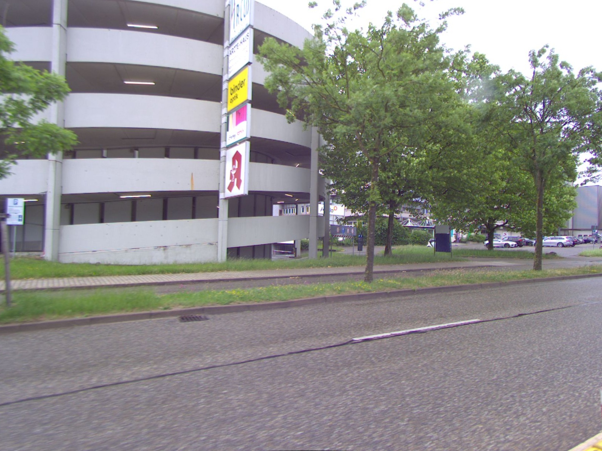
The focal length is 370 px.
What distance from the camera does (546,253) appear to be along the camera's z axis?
2876cm

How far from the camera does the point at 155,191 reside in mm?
20152

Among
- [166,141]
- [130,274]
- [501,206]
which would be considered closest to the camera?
[130,274]

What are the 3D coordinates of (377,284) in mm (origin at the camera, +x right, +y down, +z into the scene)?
(2162, 1612, 10438)

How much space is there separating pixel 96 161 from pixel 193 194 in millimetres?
6497

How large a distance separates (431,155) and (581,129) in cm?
784

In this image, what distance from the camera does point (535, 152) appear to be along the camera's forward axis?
15.9 metres

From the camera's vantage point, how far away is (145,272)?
14.3m

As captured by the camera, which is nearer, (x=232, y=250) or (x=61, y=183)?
(x=61, y=183)

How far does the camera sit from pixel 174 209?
874 inches

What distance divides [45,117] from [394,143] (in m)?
8.98

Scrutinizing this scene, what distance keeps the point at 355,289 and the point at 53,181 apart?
14.4m

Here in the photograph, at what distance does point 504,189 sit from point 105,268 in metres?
31.6

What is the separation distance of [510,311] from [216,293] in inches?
250

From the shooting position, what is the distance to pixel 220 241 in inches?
736

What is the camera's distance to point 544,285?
1150 centimetres

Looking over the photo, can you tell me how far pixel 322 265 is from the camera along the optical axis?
729 inches

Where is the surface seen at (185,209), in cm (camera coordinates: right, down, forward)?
(-693, -95, 2252)

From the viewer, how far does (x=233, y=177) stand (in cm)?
1765

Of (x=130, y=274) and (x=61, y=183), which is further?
(x=61, y=183)

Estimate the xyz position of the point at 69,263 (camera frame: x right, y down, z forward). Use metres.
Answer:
(-8.79, 1.39, 14.26)

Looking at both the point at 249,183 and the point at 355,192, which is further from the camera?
the point at 355,192

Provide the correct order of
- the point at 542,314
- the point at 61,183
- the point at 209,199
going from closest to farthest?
1. the point at 542,314
2. the point at 61,183
3. the point at 209,199
